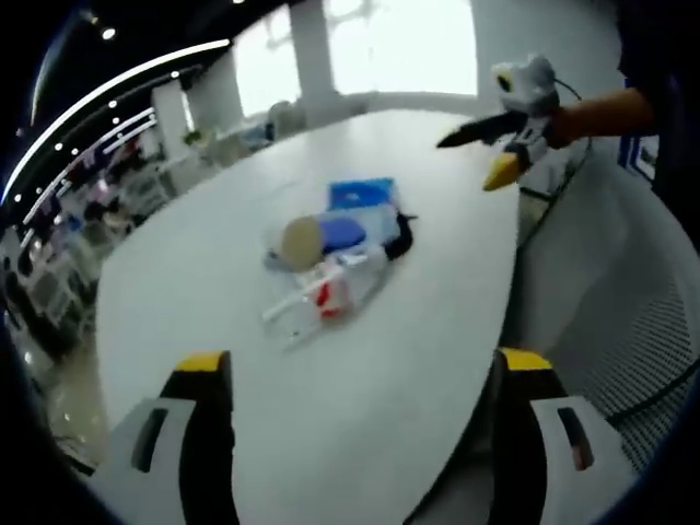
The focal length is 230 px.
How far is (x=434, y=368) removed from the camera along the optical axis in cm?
21.3

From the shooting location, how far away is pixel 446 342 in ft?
0.762

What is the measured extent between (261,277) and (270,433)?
237 mm

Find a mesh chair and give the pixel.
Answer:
(645, 350)

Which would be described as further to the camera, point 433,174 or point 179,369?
point 433,174

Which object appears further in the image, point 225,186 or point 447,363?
point 225,186

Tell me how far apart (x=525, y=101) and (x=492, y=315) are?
0.263m

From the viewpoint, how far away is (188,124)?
11.920 ft

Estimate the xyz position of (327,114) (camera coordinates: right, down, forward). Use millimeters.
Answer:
(-237, -1071, 1487)

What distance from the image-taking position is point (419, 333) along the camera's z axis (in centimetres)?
24.8

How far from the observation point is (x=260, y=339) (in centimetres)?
26.0

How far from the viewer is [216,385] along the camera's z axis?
0.067 m

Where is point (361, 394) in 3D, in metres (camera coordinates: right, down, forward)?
(0.002, 0.135, 0.202)

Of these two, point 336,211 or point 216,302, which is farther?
point 336,211

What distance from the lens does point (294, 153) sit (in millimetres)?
882

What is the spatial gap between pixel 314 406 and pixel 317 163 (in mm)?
717

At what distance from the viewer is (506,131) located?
23.2cm

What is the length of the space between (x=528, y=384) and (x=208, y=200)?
0.851 meters
